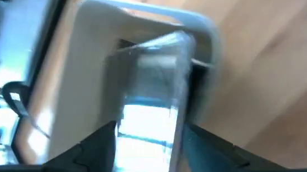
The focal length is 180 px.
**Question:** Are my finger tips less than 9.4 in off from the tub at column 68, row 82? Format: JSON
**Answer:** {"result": true}

